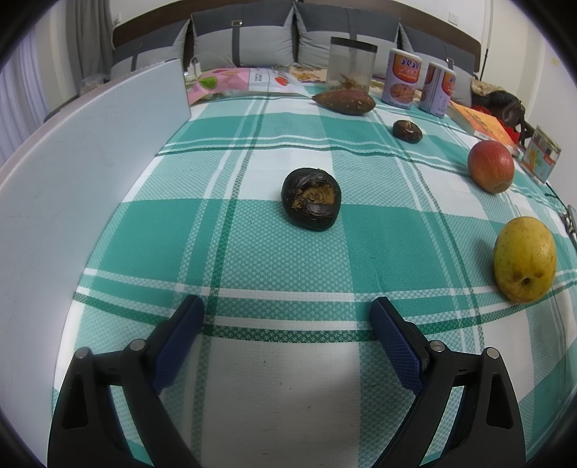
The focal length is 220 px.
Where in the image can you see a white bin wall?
[72,173]

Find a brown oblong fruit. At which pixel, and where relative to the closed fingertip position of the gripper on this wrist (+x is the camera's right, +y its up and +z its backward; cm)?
[344,102], offset (8.3, 22.6, -13.2)

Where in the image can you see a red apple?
[490, 166]

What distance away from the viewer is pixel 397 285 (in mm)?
121

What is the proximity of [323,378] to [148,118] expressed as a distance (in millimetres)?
274

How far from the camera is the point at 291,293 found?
11.9 centimetres

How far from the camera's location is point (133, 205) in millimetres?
163

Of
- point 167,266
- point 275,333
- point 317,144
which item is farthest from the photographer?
point 317,144

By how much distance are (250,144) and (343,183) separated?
106 mm

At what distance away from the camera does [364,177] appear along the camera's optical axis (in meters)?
0.18

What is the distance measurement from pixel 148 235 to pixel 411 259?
0.19 metres

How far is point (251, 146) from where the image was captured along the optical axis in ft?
0.70

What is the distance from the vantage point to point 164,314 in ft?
0.36

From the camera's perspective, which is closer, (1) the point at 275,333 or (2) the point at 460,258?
(1) the point at 275,333

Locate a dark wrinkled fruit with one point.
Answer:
(311, 204)

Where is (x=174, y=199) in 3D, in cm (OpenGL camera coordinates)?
(-9.2, 3.2, -16.5)

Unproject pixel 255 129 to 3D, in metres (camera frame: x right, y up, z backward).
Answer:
(-0.036, 0.129, -0.239)

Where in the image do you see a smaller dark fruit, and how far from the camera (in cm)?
[406,130], 22.8 cm

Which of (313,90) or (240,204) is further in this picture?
(313,90)

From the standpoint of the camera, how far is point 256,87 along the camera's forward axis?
308 mm

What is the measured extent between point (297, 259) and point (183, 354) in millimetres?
83

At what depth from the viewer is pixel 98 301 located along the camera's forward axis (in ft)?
0.35

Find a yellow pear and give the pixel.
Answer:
[524, 264]
